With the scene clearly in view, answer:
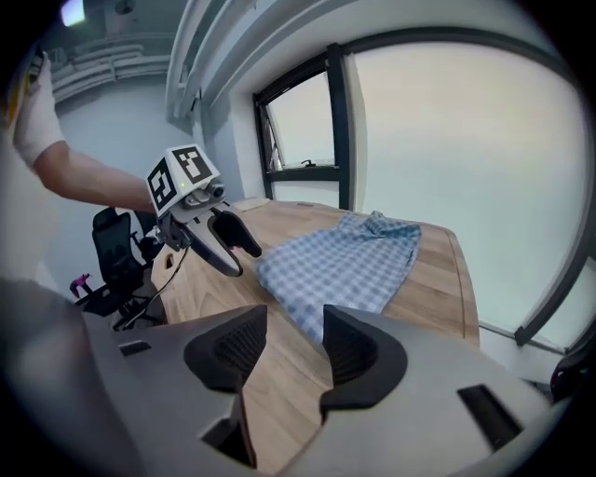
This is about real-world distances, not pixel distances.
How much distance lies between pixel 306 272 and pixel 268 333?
123 millimetres

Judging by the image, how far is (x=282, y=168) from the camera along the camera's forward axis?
1468 millimetres

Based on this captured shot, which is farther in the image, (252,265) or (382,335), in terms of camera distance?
(252,265)

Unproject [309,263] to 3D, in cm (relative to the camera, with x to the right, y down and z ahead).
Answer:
(3.0, 5.4, 28.1)

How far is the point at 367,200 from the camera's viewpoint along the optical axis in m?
0.903

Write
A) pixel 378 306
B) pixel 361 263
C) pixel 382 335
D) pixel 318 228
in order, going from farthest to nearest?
pixel 318 228, pixel 361 263, pixel 378 306, pixel 382 335

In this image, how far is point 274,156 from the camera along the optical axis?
1.415m

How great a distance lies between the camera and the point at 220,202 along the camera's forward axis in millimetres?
213

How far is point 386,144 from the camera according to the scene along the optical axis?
2.187 feet

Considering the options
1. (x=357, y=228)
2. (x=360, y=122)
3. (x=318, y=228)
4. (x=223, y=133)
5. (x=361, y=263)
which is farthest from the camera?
(x=223, y=133)

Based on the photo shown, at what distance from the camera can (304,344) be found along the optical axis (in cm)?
15.7

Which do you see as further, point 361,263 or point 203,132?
point 203,132

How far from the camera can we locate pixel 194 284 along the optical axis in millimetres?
272

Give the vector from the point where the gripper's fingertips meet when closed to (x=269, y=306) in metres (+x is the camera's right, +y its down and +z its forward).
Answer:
(-0.035, 0.063, 0.112)

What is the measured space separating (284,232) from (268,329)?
0.329 m

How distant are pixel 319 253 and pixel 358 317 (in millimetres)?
244

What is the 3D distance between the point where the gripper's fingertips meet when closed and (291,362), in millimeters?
105

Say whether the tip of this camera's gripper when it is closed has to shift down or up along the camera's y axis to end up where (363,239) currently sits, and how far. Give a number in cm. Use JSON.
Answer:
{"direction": "up", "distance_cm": 4.4}

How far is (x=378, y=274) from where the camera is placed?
24.4 centimetres

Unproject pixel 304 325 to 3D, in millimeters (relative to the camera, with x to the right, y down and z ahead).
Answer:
(13, 123, 175)

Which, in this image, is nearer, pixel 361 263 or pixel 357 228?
pixel 361 263

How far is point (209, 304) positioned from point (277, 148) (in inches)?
61.69

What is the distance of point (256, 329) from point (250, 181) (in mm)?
1497

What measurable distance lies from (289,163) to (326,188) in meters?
0.596

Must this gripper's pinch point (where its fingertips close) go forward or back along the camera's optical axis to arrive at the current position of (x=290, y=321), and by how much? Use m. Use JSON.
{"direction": "forward", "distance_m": 0.083}

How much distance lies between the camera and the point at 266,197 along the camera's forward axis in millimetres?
1558

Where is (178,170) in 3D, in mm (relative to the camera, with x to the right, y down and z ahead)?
(-138, -78, 130)
